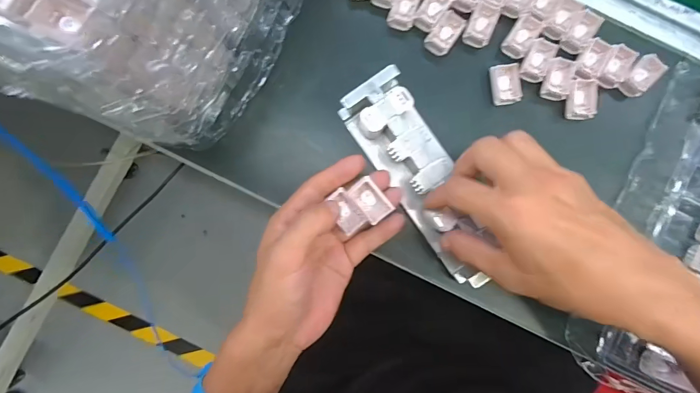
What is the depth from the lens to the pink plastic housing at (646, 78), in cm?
33.5
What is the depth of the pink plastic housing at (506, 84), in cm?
34.0
